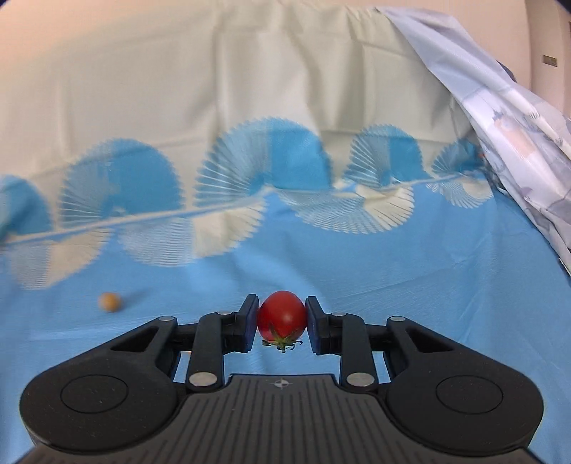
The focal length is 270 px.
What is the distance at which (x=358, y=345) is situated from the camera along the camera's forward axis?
0.075 meters

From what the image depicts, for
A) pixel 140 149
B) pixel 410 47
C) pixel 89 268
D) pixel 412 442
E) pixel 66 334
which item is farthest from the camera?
pixel 410 47

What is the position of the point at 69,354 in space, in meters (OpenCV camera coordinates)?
(-0.253, 0.137, 0.219)

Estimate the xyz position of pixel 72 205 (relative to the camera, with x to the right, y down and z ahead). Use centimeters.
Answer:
(-41.4, -6.7, 40.2)

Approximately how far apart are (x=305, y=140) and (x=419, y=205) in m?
0.246

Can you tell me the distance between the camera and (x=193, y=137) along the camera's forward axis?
1.451 ft

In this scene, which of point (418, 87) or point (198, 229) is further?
point (418, 87)

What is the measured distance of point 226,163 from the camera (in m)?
0.470

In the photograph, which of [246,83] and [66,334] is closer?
[66,334]

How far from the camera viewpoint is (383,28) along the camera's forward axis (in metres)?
0.452

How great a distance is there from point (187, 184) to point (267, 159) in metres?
0.155

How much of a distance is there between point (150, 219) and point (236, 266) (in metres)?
0.223

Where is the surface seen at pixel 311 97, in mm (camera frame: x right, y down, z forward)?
(52, -265, 449)

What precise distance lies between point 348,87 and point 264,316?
0.512m

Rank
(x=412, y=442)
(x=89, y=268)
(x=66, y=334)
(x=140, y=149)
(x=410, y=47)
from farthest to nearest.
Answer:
1. (x=410, y=47)
2. (x=140, y=149)
3. (x=89, y=268)
4. (x=66, y=334)
5. (x=412, y=442)

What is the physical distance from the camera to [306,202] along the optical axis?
0.442m

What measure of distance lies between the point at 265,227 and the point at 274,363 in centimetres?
22.5

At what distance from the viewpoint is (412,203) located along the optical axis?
0.458m

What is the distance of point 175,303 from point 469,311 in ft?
1.156

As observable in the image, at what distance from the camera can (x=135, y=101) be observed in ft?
1.266

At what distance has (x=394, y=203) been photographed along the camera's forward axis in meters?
0.463

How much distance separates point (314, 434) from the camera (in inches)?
1.60
